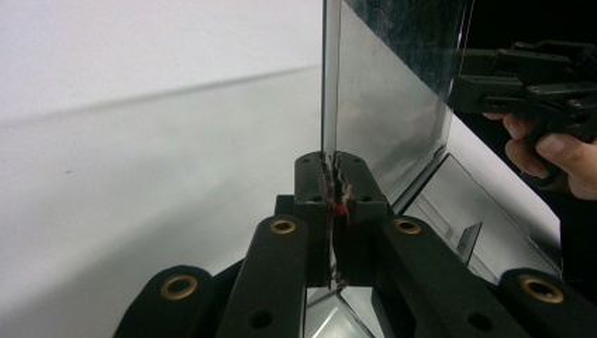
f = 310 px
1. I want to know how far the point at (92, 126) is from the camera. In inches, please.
6.1 in.
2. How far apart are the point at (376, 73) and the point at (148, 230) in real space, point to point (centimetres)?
12.3 cm.
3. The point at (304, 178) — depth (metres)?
0.092 m.
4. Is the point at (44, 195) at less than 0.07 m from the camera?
Nope.
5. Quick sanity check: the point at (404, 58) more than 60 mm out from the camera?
Yep.
